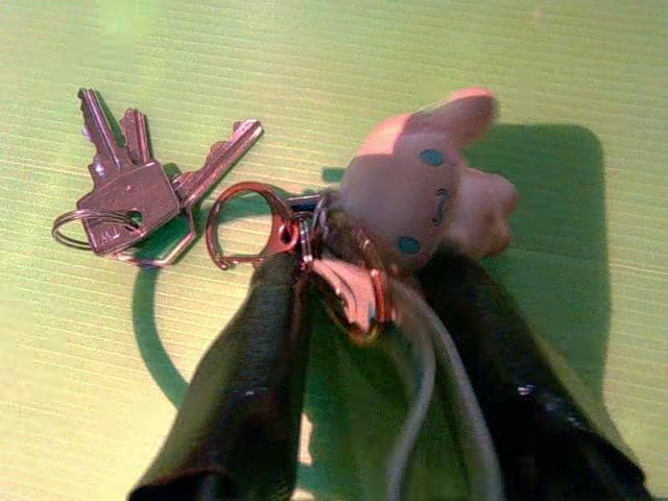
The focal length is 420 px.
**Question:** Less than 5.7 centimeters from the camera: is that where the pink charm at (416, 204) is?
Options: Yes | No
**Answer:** No

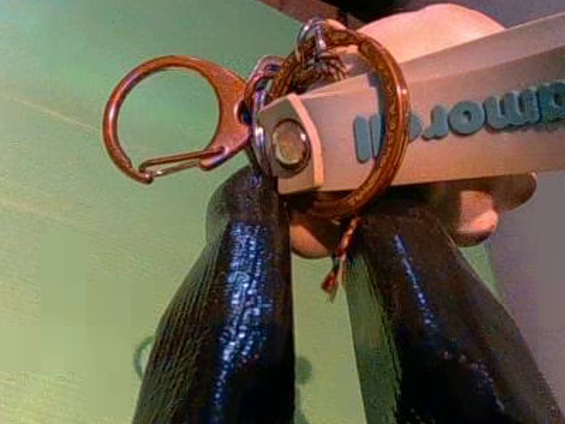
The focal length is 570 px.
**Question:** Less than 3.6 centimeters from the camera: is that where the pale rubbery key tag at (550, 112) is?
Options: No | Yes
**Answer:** No

